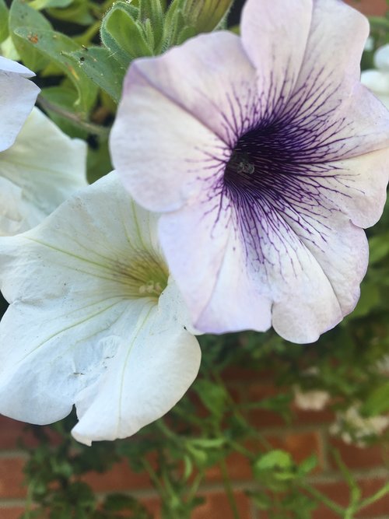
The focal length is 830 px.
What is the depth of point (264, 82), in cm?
18.2
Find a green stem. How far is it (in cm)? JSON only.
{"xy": [74, 118], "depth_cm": 25.7}
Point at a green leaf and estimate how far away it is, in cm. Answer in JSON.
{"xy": [64, 63], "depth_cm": 23.6}
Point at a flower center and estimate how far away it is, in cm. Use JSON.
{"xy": [143, 275], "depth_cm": 22.8}
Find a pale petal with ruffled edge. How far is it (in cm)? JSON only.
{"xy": [181, 120], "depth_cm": 17.0}
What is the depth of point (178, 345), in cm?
19.4
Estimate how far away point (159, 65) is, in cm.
16.5
